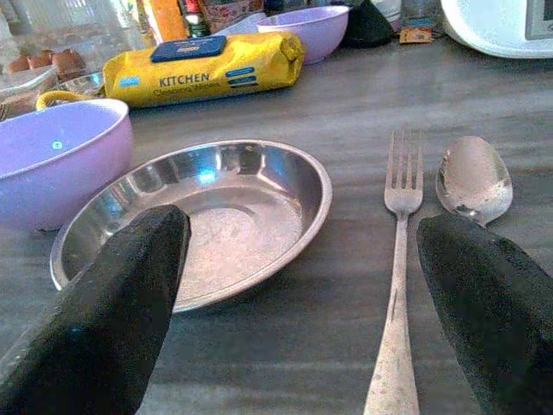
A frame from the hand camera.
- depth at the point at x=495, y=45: 343 millimeters
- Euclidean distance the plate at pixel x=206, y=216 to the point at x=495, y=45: 334 millimeters
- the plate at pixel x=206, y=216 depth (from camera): 217 millimeters
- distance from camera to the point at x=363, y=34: 517 millimeters
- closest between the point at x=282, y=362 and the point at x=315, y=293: the point at x=282, y=362
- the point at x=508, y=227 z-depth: 173 millimeters
